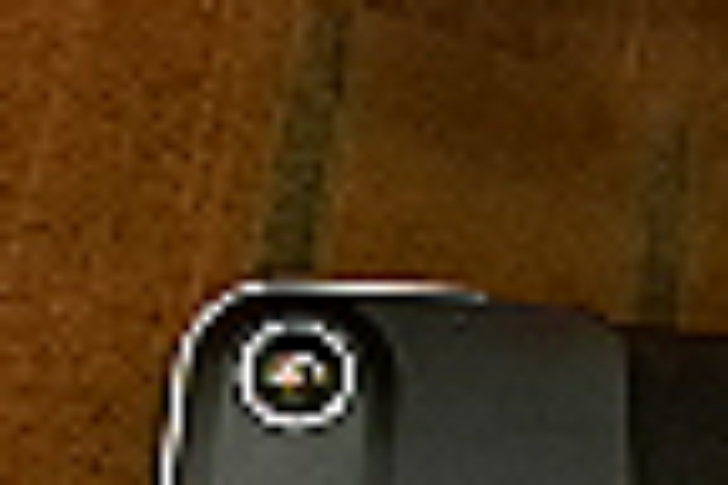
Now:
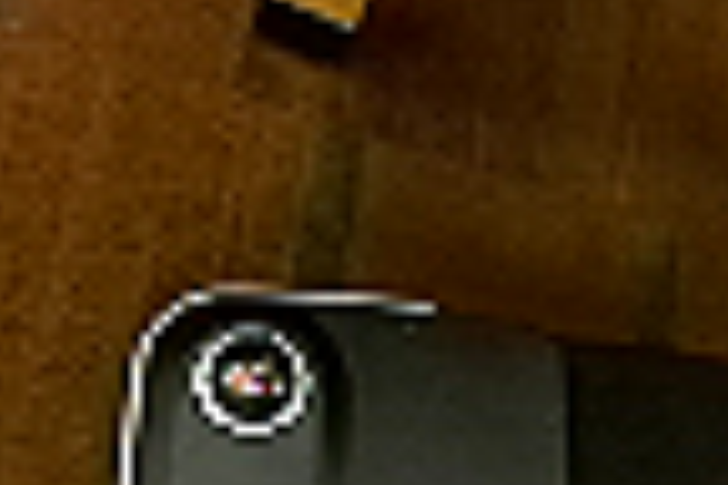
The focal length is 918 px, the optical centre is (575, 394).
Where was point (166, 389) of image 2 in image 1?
[207, 387]
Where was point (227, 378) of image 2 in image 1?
[269, 370]
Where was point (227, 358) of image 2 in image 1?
[269, 350]
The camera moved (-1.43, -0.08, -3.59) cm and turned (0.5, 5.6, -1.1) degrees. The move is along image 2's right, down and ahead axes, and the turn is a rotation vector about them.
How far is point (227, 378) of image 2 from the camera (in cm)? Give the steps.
Same point in image 1: (269, 370)
Lens distortion: small
With the camera's turn undone = (269, 370) rotated by (-0.5, -5.6, 1.1) degrees = (166, 370)
Shift in x = 166 − 227 = -61 px
Pixels from centre = 166 − 575 = -409 px
Depth = (focal length × move right − pixels from centre × move ahead) / shift = (918 × (-1.43) − (-409) × (-3.59)) / (-61) = (-1312.74 − 1468.31) / (-61) = -2781.05 / (-61) = 45.6 cm
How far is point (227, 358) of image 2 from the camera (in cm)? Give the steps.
Same point in image 1: (269, 350)
Lens distortion: small
With the camera's turn undone = (269, 350) rotated by (-0.5, -5.6, 1.1) degrees = (167, 350)
Shift in x = 167 − 227 = -60 px
Pixels from centre = 167 − 575 = -408 px
Depth = (focal length × move right − pixels from centre × move ahead) / shift = (918 × (-1.43) − (-408) × (-3.59)) / (-60) = (-1312.74 − 1464.72) / (-60) = -2777.46 / (-60) = 46.3 cm
